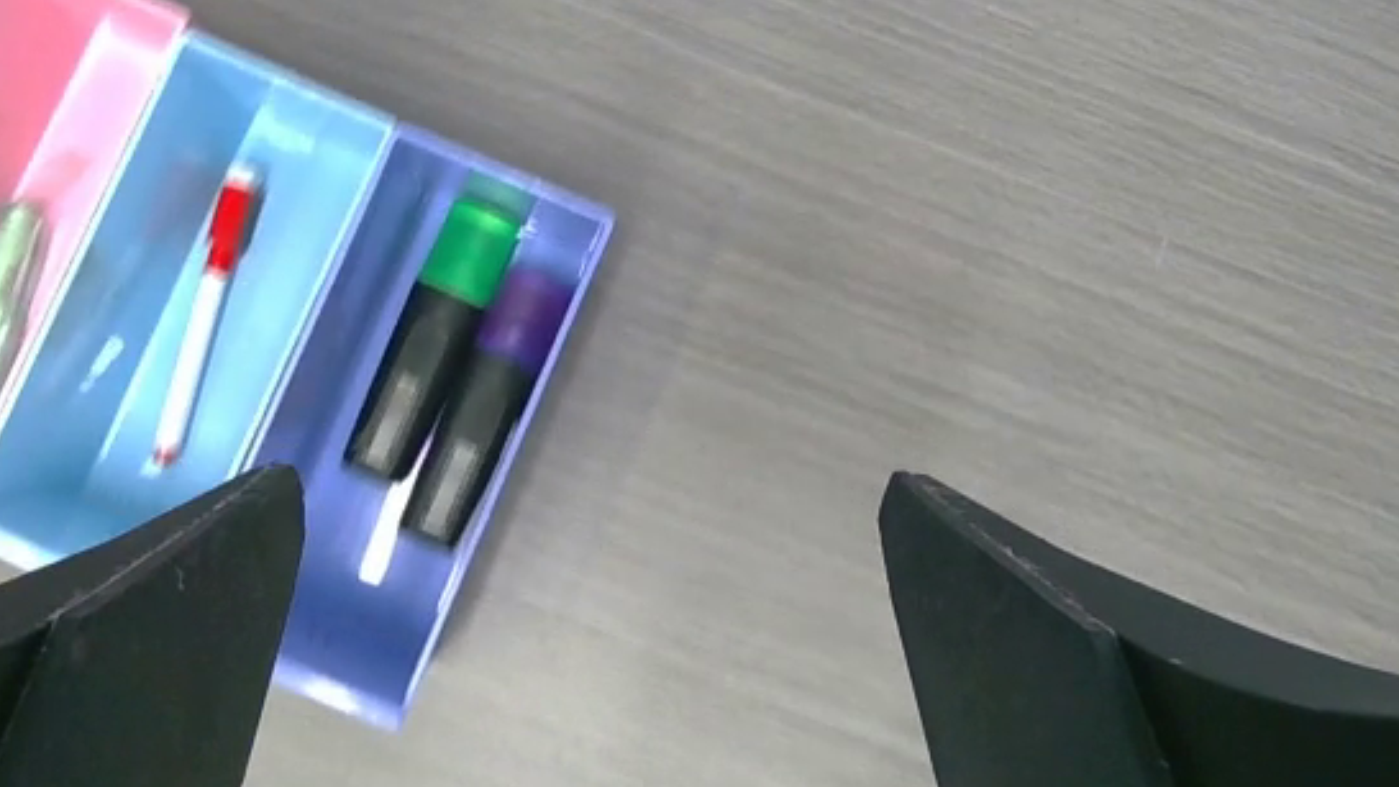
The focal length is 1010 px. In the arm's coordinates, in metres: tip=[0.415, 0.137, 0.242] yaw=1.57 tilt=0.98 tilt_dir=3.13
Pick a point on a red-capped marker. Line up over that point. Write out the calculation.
Red-capped marker: at (206, 319)
Going straight down, the gripper lands at: (595, 476)
Error right in the picture ≈ -0.142 m
Error up in the picture ≈ 0.056 m
Picture right, in the arm's axes = (cos(yaw), sin(yaw)) = (cos(1.57), sin(1.57)) = (0.001, 1.000)
Picture up, in the arm's axes = (-sin(yaw), cos(yaw)) = (-1.000, 0.001)
Move = error right × picture right + error up × picture up = -0.142 × (0.001, 1.000) + 0.056 × (-1.000, 0.001) = (-0.056, -0.142) m
Target = tip + move = (0.415, 0.137) + (-0.056, -0.142) = (0.359, -0.005) m
Distance to move = √((-0.056)² + (-0.142)²) = 0.153 m
Lined up before the move (within 0.02 m)? 0.153 ≥ 0.02, so no
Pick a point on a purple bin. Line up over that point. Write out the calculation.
Purple bin: at (359, 649)
Going straight down, the gripper lands at: (595, 476)
Error right in the picture ≈ -0.082 m
Error up in the picture ≈ -0.061 m
Picture right, in the arm's axes = (cos(yaw), sin(yaw)) = (cos(1.57), sin(1.57)) = (0.001, 1.000)
Picture up, in the arm's axes = (-sin(yaw), cos(yaw)) = (-1.000, 0.001)
Move = error right × picture right + error up × picture up = -0.082 × (0.001, 1.000) + (-0.061) × (-1.000, 0.001) = (0.061, -0.082) m
Target = tip + move = (0.415, 0.137) + (0.061, -0.082) = (0.476, 0.055) m
Distance to move = √(0.061² + (-0.082)²) = 0.102 m
Lined up before the move (within 0.02 m)? 0.102 ≥ 0.02, so no
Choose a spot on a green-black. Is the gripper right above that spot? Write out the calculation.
Green-black: at (436, 329)
Going straight down, the gripper lands at: (595, 476)
Error right in the picture ≈ -0.056 m
Error up in the picture ≈ 0.052 m
Picture right, in the arm's axes = (cos(yaw), sin(yaw)) = (cos(1.57), sin(1.57)) = (0.001, 1.000)
Picture up, in the arm's axes = (-sin(yaw), cos(yaw)) = (-1.000, 0.001)
Move = error right × picture right + error up × picture up = -0.056 × (0.001, 1.000) + 0.052 × (-1.000, 0.001) = (-0.052, -0.056) m
Target = tip + move = (0.415, 0.137) + (-0.052, -0.056) = (0.363, 0.081) m
Distance to move = √((-0.052)² + (-0.056)²) = 0.076 m
Lined up (within 0.02 m)? 0.076 ≥ 0.02, so no
